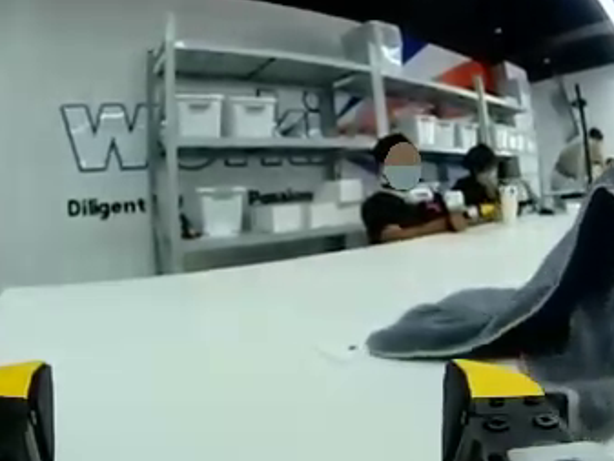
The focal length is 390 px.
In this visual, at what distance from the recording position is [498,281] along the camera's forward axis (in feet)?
2.184

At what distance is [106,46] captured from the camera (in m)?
2.222

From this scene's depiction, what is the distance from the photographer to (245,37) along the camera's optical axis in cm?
280.6

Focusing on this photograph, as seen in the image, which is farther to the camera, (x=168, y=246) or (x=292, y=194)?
(x=292, y=194)

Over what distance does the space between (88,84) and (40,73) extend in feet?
1.168

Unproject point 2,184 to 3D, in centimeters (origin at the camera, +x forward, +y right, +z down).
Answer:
(184.7, -187.6, -25.1)

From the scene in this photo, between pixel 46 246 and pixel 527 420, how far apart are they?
8.595ft

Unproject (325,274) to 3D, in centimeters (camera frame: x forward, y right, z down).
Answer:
(87.8, 4.2, 9.9)

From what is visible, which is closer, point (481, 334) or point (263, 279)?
point (481, 334)

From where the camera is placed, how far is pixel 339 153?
10.565ft

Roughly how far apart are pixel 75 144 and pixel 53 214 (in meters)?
0.485

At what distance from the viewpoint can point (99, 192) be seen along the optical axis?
226.9 centimetres

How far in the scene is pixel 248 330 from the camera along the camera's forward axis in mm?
512

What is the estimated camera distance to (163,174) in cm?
241.3

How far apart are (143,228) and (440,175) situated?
3098mm

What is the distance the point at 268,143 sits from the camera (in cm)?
221.3

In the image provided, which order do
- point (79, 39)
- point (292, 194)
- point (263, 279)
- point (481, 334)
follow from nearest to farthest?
1. point (481, 334)
2. point (263, 279)
3. point (79, 39)
4. point (292, 194)

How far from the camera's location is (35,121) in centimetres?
197.3

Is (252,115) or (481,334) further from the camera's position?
(252,115)

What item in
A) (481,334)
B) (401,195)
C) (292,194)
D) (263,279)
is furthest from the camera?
(292,194)

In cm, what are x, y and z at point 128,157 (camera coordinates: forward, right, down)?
(236.8, -119.4, -48.4)

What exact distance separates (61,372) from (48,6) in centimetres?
278.8

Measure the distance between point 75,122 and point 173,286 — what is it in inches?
78.90
